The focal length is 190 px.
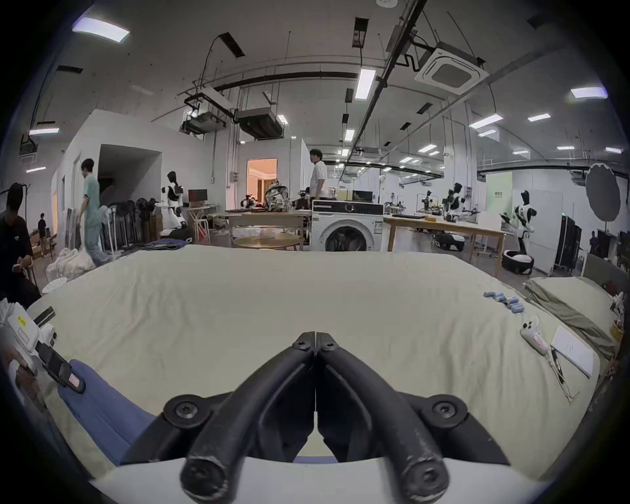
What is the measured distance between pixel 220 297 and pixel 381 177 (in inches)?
327.28

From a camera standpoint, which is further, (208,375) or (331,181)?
(331,181)

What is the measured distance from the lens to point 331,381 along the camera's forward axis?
77 millimetres

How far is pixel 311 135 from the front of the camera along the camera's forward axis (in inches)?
310.56

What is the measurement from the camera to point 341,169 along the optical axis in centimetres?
769.2

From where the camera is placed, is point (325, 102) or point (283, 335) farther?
point (325, 102)

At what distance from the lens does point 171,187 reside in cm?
284.3

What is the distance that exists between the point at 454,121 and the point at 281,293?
7761 millimetres

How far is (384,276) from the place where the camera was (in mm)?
683

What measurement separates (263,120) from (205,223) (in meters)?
3.327

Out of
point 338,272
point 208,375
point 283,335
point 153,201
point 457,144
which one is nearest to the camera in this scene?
point 208,375

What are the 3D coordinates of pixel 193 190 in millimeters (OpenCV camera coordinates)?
(-3480, -1750, 4418)

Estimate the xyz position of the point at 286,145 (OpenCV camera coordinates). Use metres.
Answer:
(-0.965, -3.681, 5.717)

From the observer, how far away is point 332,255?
0.942 metres

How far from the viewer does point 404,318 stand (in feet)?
1.379

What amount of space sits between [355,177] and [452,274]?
7834 millimetres

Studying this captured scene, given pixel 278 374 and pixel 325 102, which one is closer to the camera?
pixel 278 374

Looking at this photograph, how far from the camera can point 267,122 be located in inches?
176.85

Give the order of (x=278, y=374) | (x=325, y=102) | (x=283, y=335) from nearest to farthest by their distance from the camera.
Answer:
1. (x=278, y=374)
2. (x=283, y=335)
3. (x=325, y=102)

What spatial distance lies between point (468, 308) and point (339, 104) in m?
8.634

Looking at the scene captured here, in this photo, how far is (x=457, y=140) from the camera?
440.1 centimetres

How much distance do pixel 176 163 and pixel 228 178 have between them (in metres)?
1.897

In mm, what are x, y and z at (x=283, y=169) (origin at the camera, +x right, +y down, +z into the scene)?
(-1095, -2842, 5941)
